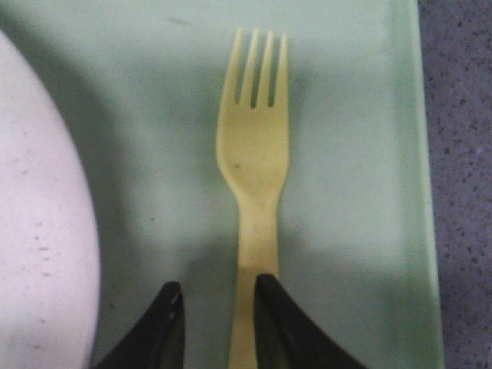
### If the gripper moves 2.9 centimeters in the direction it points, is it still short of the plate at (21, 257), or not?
no

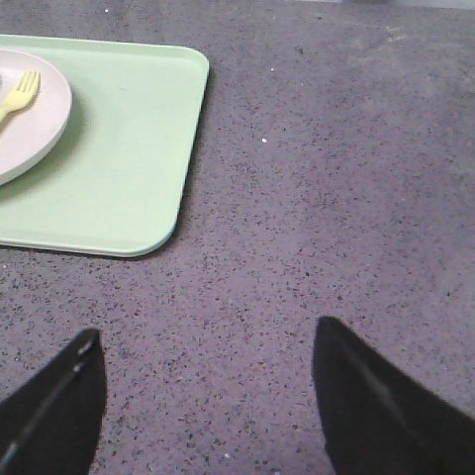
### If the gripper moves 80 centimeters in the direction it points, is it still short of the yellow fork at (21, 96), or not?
no

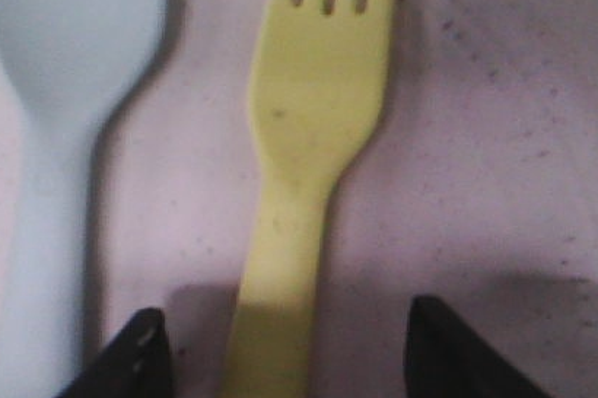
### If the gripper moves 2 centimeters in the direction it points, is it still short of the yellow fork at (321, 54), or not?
yes

